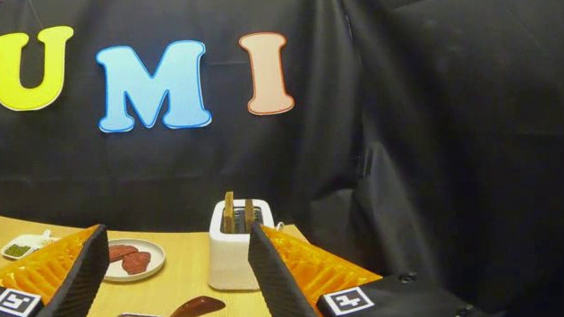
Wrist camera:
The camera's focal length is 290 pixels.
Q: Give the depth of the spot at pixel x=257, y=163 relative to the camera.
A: 1.026 m.
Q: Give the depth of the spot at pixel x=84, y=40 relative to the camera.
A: 0.708 m.
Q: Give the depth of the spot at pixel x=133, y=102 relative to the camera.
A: 0.818 m.
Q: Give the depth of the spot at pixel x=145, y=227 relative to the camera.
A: 0.905 m.
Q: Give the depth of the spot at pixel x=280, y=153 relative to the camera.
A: 1.058 m.
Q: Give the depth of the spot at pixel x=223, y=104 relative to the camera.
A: 0.940 m.
